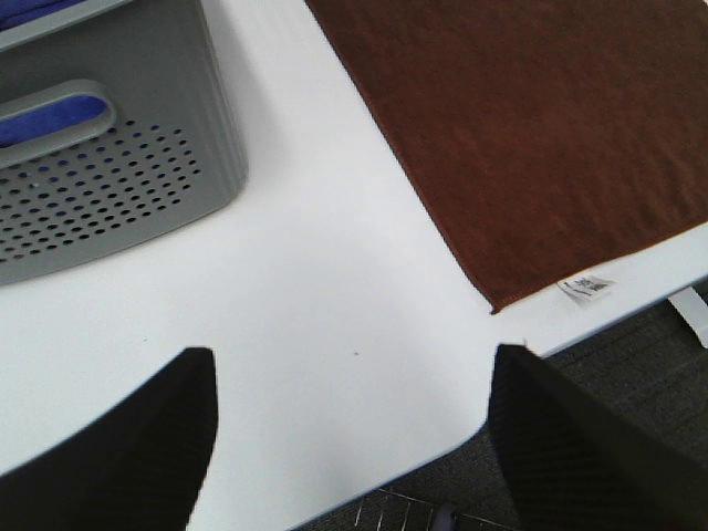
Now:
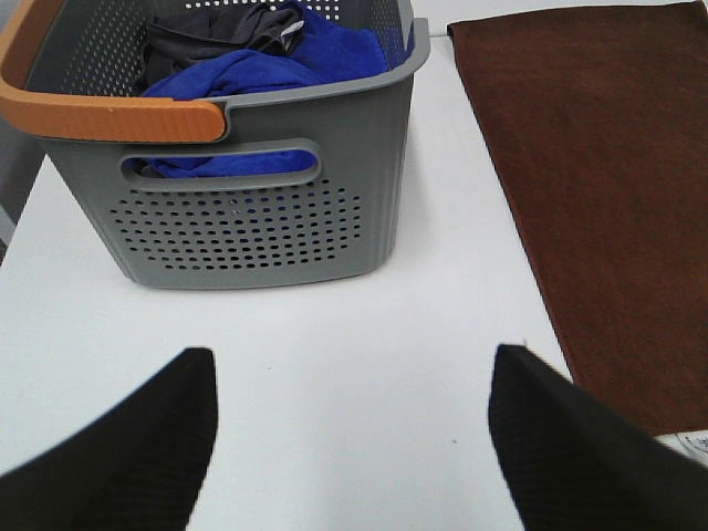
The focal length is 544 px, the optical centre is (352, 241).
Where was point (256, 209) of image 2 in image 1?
[58, 176]
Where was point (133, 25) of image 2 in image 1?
out of view
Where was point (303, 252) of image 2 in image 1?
[141, 206]
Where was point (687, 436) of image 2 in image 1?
[566, 281]
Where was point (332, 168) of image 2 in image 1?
[131, 106]
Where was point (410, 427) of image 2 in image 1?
[310, 354]
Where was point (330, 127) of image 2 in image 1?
[107, 58]
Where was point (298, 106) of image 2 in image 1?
[51, 42]
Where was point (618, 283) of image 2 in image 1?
[479, 146]
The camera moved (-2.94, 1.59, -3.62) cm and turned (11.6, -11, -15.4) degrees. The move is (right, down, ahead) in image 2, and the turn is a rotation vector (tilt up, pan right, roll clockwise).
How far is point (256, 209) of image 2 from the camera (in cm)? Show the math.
Match in image 1: (58, 176)
Lens distortion: small
With the camera's turn undone = (58, 176) rotated by (-11.6, 11, 15.4) degrees = (195, 231)
Disparity in x = 195 - 256 = -61 px
Pixels from centre = 195 - 352 = -157 px
Depth = (focal length * move right - pixels from centre * move ahead) / disparity = (544 * (-2.94) - (-157) * (-3.62)) / (-61) = (-1599.36 - 568.34) / (-61) = -2167.7 / (-61) = 35.5 cm
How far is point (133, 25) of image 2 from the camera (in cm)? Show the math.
Match in image 1: out of view, so can't triangulate
Depth by eye ≈ 53.8 cm
